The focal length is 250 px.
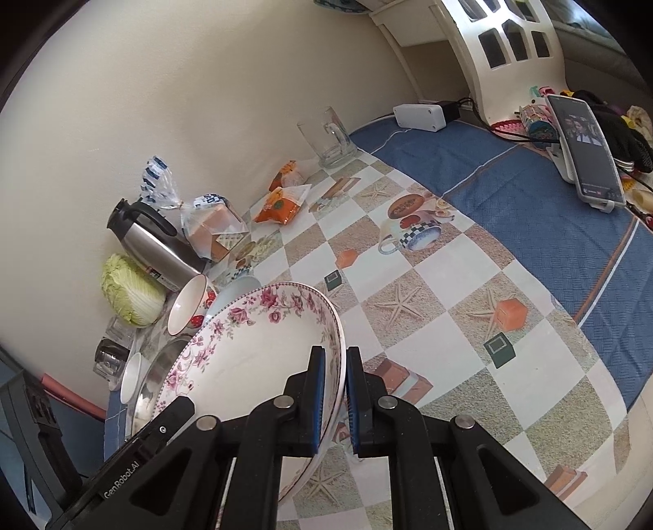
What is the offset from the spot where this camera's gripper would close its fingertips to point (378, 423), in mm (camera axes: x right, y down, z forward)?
(14, 7, -59)

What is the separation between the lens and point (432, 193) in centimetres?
29.1

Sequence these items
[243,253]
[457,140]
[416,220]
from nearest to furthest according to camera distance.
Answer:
[416,220] < [457,140] < [243,253]

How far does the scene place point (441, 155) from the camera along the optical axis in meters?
0.324

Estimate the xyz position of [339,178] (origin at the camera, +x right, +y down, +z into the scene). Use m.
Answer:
(0.016, -0.204, 0.437)

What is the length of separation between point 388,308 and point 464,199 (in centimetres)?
16.5

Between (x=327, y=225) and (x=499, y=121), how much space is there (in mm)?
368

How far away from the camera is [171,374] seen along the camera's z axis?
185mm

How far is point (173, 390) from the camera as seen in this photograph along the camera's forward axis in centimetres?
17.8

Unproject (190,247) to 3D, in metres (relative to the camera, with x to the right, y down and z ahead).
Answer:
(-0.345, -0.099, 0.542)

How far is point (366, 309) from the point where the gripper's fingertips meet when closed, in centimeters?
12.7

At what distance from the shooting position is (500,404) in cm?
13.8

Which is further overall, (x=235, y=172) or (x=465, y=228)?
(x=235, y=172)

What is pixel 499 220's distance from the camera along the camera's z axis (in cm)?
21.8

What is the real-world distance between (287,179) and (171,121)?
0.336m

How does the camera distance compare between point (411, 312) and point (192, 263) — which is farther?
point (192, 263)

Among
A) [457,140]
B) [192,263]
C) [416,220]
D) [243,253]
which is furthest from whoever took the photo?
[192,263]

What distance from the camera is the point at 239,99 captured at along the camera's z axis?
42.5 centimetres

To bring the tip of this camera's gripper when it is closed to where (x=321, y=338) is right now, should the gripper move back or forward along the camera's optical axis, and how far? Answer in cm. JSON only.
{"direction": "forward", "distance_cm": 2.8}

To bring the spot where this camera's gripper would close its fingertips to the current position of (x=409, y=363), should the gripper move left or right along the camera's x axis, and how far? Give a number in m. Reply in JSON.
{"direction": "right", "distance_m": 0.065}

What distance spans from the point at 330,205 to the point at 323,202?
2.6 cm

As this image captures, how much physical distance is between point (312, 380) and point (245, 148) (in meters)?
0.592

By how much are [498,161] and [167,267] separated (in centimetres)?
66.7

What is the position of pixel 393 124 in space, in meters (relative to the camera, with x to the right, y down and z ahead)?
(0.137, -0.360, 0.455)

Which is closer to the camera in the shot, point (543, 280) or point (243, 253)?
point (543, 280)

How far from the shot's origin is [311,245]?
0.361m

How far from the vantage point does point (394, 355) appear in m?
0.208
